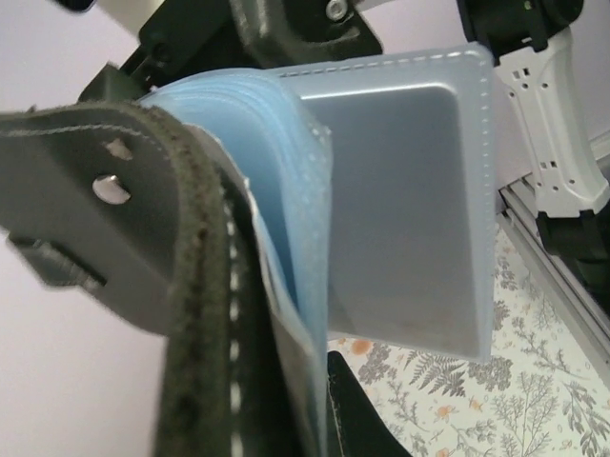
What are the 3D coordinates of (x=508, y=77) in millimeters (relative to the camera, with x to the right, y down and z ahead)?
(213, -159, 433)

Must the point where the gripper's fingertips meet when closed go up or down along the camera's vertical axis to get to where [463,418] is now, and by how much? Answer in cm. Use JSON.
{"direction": "down", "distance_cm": 21.2}

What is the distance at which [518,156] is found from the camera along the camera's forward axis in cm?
78.5

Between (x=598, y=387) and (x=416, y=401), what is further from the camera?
(x=416, y=401)

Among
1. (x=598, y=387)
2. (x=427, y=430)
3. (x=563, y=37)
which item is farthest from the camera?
(x=427, y=430)

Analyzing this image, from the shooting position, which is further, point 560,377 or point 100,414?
point 100,414

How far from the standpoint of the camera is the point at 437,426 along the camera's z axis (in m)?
0.55

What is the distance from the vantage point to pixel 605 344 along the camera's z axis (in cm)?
49.7

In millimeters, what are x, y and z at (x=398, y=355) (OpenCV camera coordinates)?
(153, 208, 676)

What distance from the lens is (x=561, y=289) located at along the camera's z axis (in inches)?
22.96

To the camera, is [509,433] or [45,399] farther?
[45,399]

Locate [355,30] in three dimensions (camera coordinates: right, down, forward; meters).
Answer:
(0.018, -0.070, 0.145)

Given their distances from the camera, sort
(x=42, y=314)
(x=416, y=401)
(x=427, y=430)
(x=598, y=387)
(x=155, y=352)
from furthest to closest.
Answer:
1. (x=155, y=352)
2. (x=42, y=314)
3. (x=416, y=401)
4. (x=427, y=430)
5. (x=598, y=387)

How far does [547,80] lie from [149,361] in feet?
2.67

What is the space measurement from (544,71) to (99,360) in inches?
31.54

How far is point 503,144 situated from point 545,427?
0.50 m

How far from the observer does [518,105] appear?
0.44m

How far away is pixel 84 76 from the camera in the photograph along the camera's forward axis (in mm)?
748

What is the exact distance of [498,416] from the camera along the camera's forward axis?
51.0 centimetres

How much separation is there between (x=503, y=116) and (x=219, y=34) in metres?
0.72

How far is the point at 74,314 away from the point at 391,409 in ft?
1.89

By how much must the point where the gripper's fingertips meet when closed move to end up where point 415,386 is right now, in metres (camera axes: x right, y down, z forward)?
(0.163, 0.200, 0.520)

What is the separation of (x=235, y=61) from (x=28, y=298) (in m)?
0.71

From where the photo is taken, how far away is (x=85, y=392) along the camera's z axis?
69.0 centimetres

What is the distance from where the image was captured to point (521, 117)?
0.45 metres

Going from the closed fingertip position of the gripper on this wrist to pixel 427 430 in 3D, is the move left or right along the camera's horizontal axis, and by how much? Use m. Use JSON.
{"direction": "right", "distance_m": 0.163}

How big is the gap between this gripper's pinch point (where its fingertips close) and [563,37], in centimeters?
44.5
